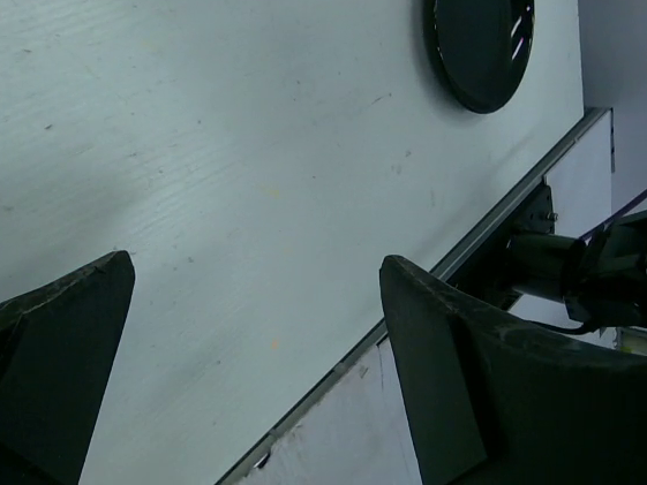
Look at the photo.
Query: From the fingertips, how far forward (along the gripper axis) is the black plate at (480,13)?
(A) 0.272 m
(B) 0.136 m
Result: (A) 0.272 m
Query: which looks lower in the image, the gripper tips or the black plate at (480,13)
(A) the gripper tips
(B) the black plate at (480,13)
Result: (A) the gripper tips
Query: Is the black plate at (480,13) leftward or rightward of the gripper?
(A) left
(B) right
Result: (B) right
